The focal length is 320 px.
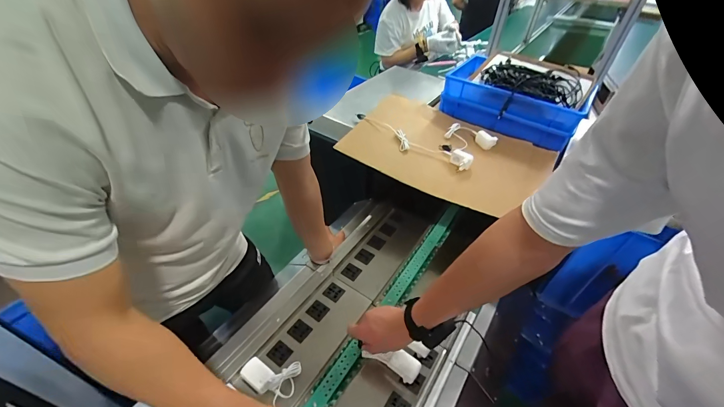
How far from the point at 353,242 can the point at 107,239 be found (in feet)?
1.891

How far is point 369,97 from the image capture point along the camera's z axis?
3.759ft

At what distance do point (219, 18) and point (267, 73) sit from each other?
0.418 ft

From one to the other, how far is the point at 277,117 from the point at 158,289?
1.198ft

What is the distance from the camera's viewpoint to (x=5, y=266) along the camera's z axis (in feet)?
0.958

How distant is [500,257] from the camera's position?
1.453ft

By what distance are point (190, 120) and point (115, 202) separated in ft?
0.403

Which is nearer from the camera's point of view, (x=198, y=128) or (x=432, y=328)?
(x=198, y=128)

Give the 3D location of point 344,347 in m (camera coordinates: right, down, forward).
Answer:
(-0.037, 0.309, 0.682)

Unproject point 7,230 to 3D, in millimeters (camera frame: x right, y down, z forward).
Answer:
(-312, 24, 280)

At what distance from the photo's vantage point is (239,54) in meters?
0.363

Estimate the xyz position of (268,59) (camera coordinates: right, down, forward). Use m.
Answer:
(-0.115, -0.176, 0.388)

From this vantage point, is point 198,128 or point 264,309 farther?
point 264,309

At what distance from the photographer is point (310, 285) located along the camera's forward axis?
0.751 meters

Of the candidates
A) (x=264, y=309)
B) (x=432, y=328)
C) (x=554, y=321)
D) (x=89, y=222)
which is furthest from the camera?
(x=554, y=321)

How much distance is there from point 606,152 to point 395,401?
55.4 cm

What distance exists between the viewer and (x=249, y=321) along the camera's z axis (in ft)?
2.398

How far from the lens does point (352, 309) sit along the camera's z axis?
0.737 m

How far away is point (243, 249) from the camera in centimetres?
77.2

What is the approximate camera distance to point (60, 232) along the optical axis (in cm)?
30.2

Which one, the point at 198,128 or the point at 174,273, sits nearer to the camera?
the point at 198,128

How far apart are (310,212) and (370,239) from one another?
230 mm

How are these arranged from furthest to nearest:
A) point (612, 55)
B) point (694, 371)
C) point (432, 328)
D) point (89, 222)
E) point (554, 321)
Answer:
point (612, 55) > point (554, 321) > point (432, 328) > point (694, 371) > point (89, 222)
